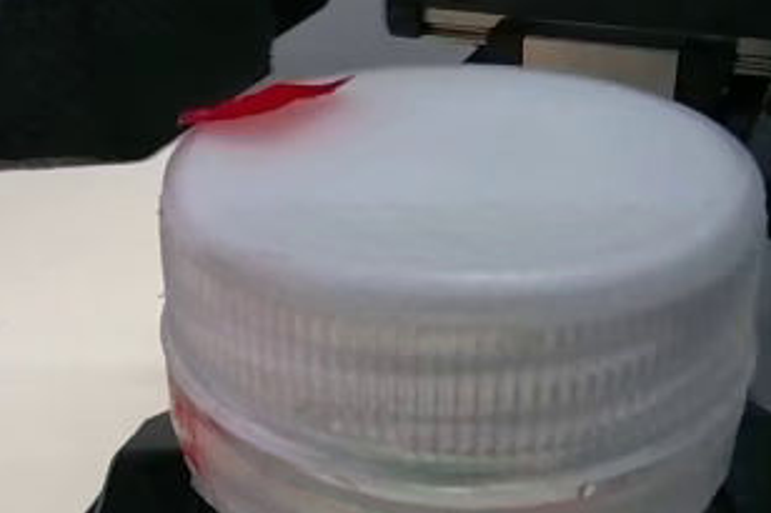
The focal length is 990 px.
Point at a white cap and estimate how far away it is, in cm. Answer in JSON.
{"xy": [511, 203], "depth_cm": 5.7}
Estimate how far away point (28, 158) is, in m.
0.075
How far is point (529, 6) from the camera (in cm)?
11.4
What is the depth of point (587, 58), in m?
0.114
